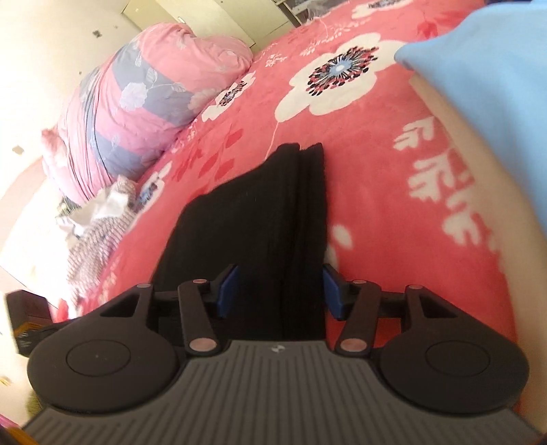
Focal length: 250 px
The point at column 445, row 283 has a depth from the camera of 0.098 m.
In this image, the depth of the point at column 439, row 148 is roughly 0.145 m.
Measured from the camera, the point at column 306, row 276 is 0.143 m away.
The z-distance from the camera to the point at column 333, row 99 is 0.292 m.
